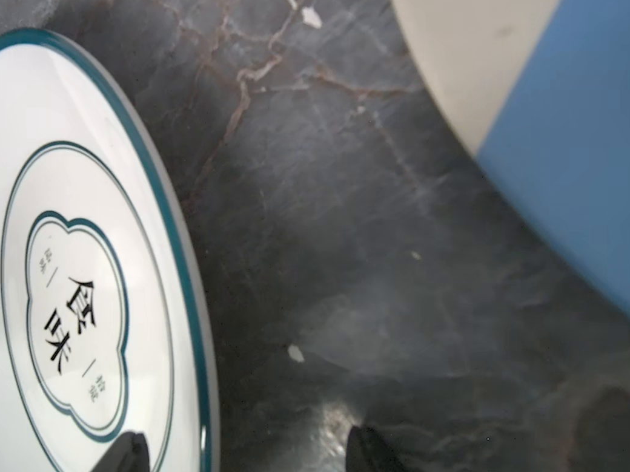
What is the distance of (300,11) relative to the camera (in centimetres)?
9.5

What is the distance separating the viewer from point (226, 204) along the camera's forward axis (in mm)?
113

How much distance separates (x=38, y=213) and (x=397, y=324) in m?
0.145

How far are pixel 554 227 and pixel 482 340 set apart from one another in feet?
0.089

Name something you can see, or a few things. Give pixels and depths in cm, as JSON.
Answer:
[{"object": "medallion plate", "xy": [68, 298], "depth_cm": 14.6}, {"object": "striped plate", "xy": [622, 77], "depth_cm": 6.8}]

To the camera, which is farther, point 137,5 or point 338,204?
point 137,5

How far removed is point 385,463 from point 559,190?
0.055 m

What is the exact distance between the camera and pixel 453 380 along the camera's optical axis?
0.295 feet

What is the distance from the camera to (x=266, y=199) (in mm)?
107

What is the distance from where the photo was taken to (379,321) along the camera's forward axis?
96 mm

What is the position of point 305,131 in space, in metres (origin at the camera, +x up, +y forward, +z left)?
(0.024, 0.099, 0.003)

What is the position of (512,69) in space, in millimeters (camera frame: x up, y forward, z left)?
(26, 72, -31)

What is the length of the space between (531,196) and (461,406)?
0.142 ft

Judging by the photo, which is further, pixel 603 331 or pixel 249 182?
pixel 249 182

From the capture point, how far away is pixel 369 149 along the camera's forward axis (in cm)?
9.2

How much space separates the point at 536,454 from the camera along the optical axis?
0.085 meters

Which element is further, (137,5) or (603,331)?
(137,5)

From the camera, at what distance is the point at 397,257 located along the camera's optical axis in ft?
0.302
